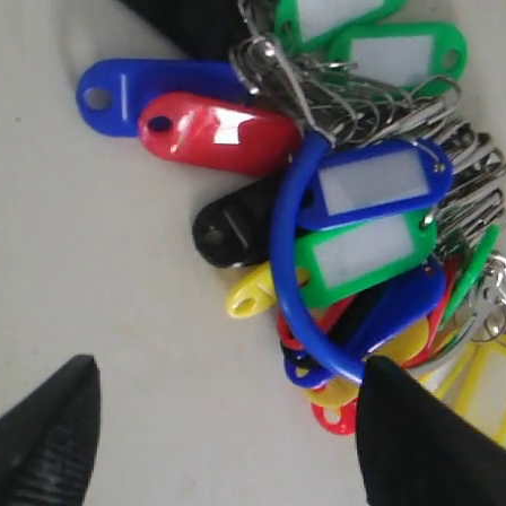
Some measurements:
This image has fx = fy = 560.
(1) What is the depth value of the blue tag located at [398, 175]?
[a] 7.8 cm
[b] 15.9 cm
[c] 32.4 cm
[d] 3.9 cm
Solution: [b] 15.9 cm
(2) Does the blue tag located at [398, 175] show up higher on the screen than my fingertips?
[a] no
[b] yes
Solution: [b] yes
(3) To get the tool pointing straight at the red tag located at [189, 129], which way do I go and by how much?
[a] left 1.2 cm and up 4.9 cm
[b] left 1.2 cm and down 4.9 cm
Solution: [a] left 1.2 cm and up 4.9 cm
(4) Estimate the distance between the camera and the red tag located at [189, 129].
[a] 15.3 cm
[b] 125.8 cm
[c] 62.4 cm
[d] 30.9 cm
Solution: [a] 15.3 cm
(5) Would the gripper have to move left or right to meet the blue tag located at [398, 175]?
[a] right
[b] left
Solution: [a] right
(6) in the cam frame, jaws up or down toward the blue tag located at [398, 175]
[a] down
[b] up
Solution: [b] up
